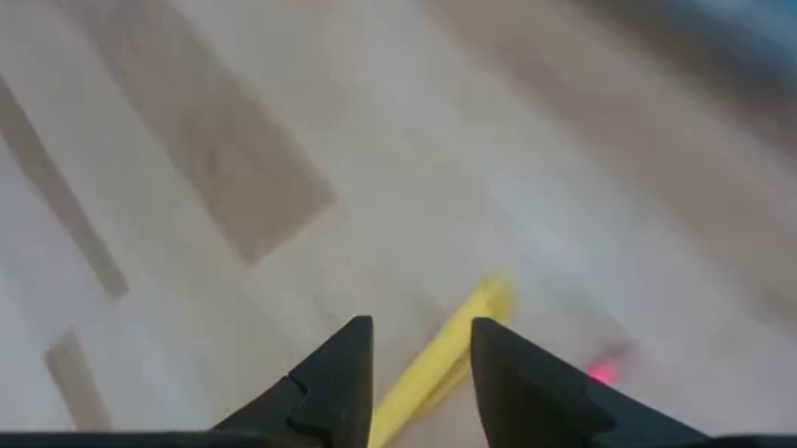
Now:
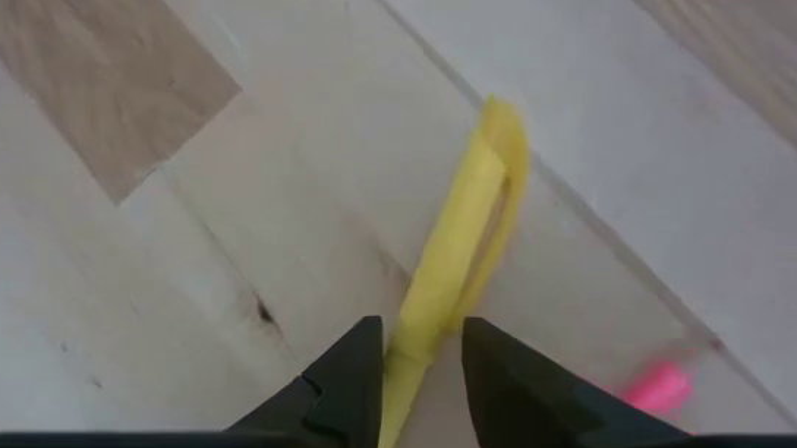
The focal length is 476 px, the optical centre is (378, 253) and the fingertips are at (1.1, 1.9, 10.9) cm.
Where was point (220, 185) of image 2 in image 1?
[320, 260]
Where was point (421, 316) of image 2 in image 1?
[440, 352]
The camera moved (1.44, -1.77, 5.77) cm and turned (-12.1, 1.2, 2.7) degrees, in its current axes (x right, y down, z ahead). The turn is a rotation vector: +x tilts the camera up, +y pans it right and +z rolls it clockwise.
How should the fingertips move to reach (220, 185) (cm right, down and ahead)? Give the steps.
In image 1: (320, 260)
Lens distortion: small
Without the rotation = (320, 260) rotated by (12.1, -1.2, -2.7) degrees = (307, 161)
Parallax in x = 307 - 220 = 87 px
Pixels from centre = 307 - 378 = -71 px
Depth = (focal length * move right - pixels from centre * move ahead) / parallax = (476 * 1.44 - (-71) * 5.77) / 87 = (685.44 - (-409.67)) / 87 = 1095.11 / 87 = 12.6 cm
Right of the camera = (x - centre x) * depth / focal length = (220 - 378) * 12.6 / 476 = -4.2 cm
Down from the camera = (y - centre y) * depth / focal length = (185 - 253) * 12.6 / 476 = -1.8 cm
Offset = (right, down, depth) - fingertips = (-4.2, -1.8, 12.6) - (1.1, 1.9, 10.9) = (-5.3, -3.7, 1.7) cm
Between the fingers? no
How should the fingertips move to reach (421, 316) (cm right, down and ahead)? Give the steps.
In image 1: (440, 352)
Lens distortion: small
Without the rotation = (440, 352) rotated by (12.1, -1.2, -2.7) degrees = (431, 247)
Parallax in y = 247 - 316 = -69 px
Pixels from centre = 247 - 253 = -6 px
Depth = (focal length * move down - pixels from centre * move ahead) / parallax = (476 * (-1.77) - (-6) * 5.77) / (-69) = (-842.52 - (-34.62)) / (-69) = -807.9 / (-69) = 11.7 cm
Right of the camera = (x - centre x) * depth / focal length = (421 - 378) * 11.7 / 476 = 1.1 cm
Down from the camera = (y - centre y) * depth / focal length = (316 - 253) * 11.7 / 476 = 1.5 cm
Offset = (right, down, depth) - fingertips = (1.1, 1.5, 11.7) - (1.1, 1.9, 10.9) = (0.0, -0.4, 0.8) cm
Between the fingers? maybe
